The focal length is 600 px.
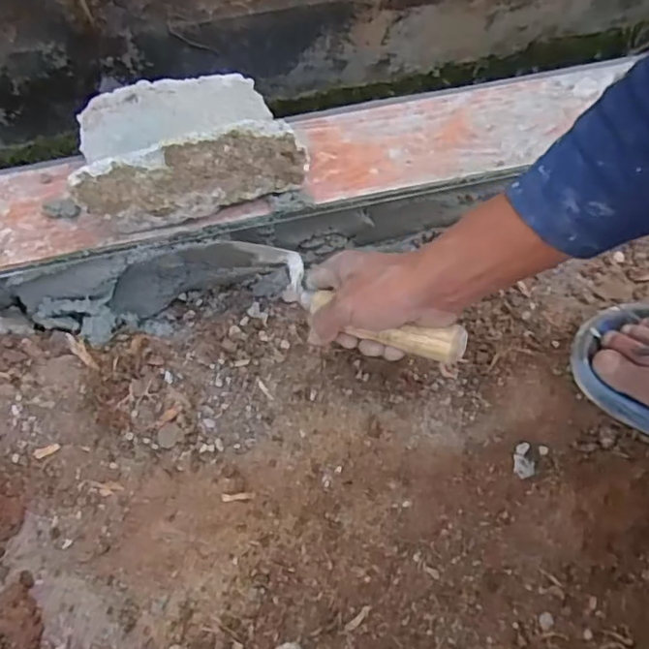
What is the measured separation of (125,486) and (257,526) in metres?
0.116

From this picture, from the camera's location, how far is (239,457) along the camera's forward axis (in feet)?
1.685

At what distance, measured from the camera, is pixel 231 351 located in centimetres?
52.8

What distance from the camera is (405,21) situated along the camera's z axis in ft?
3.800

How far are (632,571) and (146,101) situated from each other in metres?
0.563

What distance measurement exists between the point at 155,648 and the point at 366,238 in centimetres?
40.9

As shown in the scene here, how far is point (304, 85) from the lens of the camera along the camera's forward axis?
4.052 ft

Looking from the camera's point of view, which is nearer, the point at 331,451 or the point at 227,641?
the point at 227,641

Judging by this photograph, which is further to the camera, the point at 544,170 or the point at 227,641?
the point at 227,641

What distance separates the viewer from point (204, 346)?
1.739 ft

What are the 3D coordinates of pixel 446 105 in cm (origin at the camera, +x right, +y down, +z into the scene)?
(11.9, -21.4, 58.5)

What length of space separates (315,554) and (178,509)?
0.119 m

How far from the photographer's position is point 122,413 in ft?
1.664

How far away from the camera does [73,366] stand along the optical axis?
1.740ft

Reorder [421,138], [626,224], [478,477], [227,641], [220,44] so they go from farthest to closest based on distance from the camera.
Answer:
1. [220,44]
2. [421,138]
3. [478,477]
4. [227,641]
5. [626,224]

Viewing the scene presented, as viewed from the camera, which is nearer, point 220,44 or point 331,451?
point 331,451

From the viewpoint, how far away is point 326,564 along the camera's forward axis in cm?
46.6

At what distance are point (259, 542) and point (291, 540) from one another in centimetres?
2.6

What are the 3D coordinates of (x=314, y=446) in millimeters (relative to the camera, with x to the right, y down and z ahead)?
(-9, 104, 514)

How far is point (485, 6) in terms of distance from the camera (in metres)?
1.172

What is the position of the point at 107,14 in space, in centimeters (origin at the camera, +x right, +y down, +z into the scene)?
(-38.4, -54.8, 105.6)

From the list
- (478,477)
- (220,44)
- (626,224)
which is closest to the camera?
(626,224)

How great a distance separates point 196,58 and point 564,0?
2.432 ft
